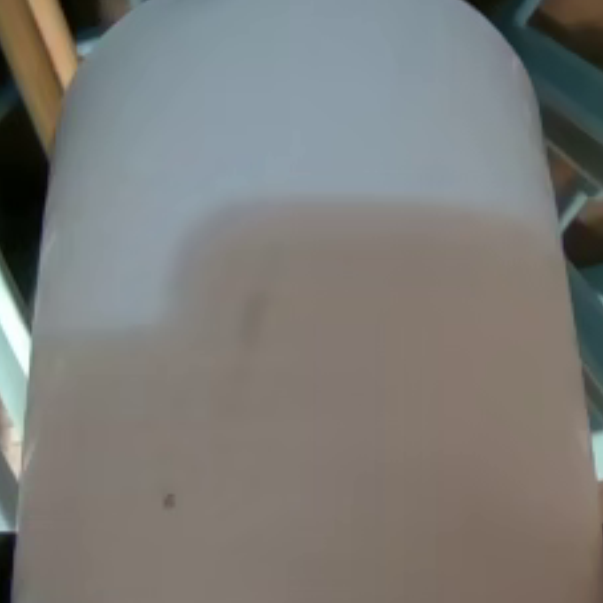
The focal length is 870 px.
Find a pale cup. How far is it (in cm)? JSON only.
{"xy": [304, 320], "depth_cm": 7.4}
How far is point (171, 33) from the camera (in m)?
0.095
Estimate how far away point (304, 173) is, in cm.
8.0
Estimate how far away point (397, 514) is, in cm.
6.8
